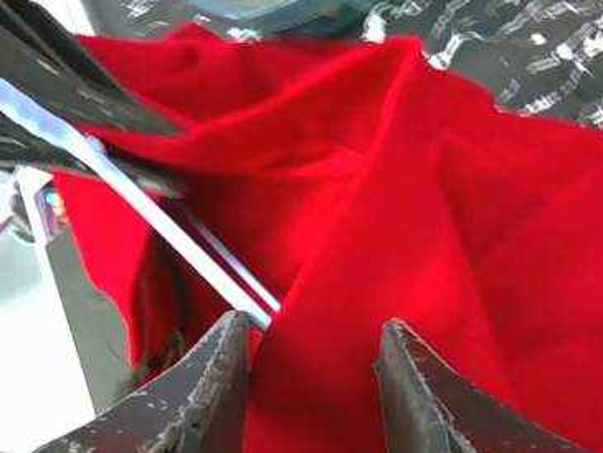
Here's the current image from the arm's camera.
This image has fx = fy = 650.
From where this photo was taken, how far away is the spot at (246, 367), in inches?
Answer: 4.5 inches, roughly.
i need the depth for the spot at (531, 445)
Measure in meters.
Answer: 0.074 meters or so.
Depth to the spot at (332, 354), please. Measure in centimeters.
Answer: Roughly 15.0 centimeters from the viewpoint.
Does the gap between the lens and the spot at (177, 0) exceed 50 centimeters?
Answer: yes
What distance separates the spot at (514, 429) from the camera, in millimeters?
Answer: 80 millimeters, roughly.
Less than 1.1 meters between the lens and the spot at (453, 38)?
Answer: yes
